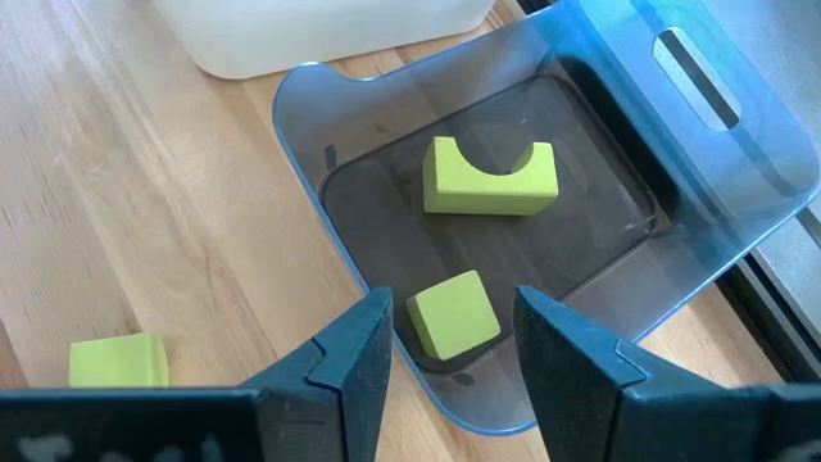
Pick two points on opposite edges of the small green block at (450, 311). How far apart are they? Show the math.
Actual size ≈ 3.0 cm
Edges: (439, 284), (467, 349)
Size in pixels = √((467 - 439)² + (349 - 284)²) = 71 px
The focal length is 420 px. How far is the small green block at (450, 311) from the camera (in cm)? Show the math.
Depth = focal length × actual size / size in pixels = 420 × 3.0 / 71 = 17.7 cm
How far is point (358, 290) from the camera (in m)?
0.20
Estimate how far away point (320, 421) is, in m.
0.05
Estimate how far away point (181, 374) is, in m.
0.18
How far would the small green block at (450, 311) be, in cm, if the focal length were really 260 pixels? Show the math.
Depth = focal length × actual size / size in pixels = 260 × 3.0 / 71 = 11.0 cm
